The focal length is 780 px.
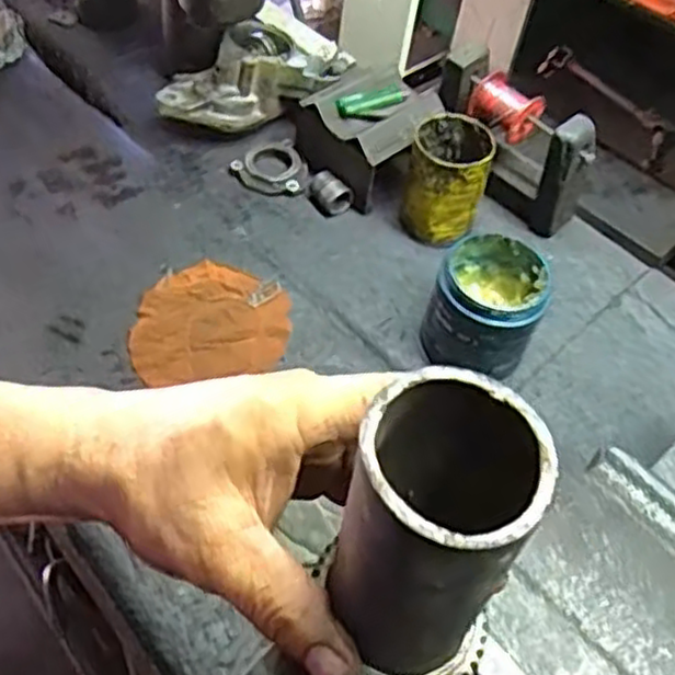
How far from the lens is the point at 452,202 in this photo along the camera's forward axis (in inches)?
29.73

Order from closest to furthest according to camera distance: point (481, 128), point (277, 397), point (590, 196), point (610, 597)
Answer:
point (277, 397) < point (610, 597) < point (481, 128) < point (590, 196)

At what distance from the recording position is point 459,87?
0.77 meters

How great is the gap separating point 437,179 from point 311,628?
0.53m

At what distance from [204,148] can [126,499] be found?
63.1 centimetres

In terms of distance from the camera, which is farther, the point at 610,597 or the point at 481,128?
the point at 481,128

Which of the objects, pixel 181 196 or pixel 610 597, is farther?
pixel 181 196

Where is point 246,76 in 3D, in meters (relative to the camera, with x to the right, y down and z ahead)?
(-0.103, -0.291, 0.823)

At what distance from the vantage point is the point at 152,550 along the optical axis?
0.29m

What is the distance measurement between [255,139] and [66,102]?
23.8cm

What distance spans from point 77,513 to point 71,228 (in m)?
0.55

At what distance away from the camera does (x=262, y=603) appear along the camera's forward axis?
0.889 feet

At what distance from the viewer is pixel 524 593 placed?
0.34 m

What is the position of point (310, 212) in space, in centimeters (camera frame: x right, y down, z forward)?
(-3.1, -13.7, 81.3)

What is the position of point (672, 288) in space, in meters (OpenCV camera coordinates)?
(0.327, -0.056, 0.798)

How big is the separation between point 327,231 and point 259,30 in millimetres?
248

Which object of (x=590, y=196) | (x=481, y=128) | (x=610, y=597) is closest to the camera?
(x=610, y=597)

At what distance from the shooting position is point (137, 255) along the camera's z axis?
76.6 centimetres

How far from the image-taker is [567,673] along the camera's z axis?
32.0 centimetres

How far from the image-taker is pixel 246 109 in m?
0.84

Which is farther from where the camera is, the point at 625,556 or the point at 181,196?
the point at 181,196

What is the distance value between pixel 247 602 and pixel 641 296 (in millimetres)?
627

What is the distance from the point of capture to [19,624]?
1327 millimetres
